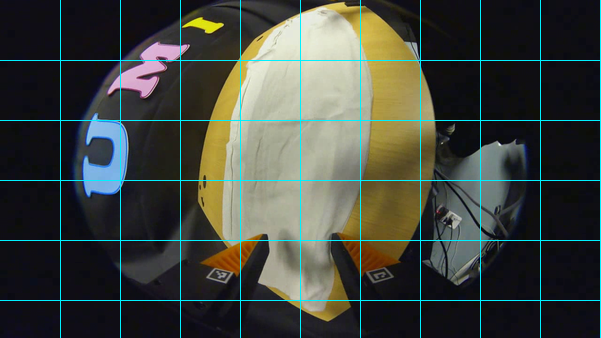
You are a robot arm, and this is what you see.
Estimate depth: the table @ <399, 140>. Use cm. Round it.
11 cm.

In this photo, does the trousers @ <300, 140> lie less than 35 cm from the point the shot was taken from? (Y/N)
Y.

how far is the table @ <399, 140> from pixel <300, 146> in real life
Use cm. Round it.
11 cm.

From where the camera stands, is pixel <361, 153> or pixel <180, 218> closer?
Pixel <361, 153>.

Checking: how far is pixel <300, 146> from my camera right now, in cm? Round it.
18 cm.

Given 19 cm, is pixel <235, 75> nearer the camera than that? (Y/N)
N.

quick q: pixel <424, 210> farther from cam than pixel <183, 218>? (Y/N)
N.

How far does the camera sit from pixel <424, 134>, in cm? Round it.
9 cm.

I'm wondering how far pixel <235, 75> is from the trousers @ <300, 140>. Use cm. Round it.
57 cm.

